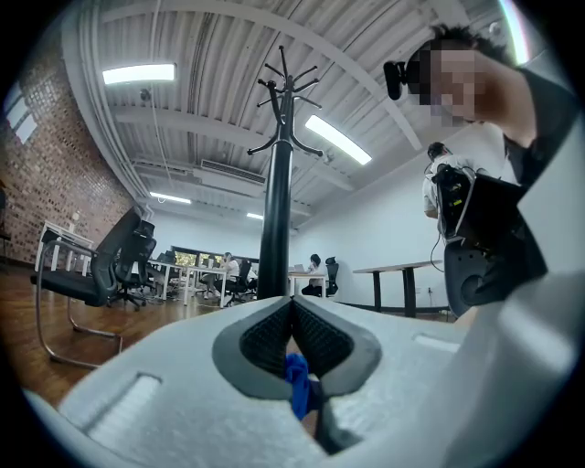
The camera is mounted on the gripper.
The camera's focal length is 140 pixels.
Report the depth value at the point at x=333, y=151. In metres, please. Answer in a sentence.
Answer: The image puts the point at x=333, y=151 at a depth of 2.44 m.
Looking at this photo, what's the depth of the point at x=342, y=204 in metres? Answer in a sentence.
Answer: From the lens, the point at x=342, y=204 is about 3.44 m away.
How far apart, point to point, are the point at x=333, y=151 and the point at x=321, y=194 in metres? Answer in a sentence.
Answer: The distance separating the point at x=333, y=151 and the point at x=321, y=194 is roughly 1.56 m.
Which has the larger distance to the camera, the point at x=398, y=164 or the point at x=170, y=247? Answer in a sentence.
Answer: In terms of distance to the camera, between the point at x=398, y=164 and the point at x=170, y=247 the larger belongs to the point at x=170, y=247.
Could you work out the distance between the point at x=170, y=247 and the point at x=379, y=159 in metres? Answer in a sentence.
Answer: The real-world distance between the point at x=170, y=247 and the point at x=379, y=159 is approximately 6.25 m.
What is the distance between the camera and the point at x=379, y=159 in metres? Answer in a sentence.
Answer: Along the camera's viewing axis, the point at x=379, y=159 is 2.48 m out.
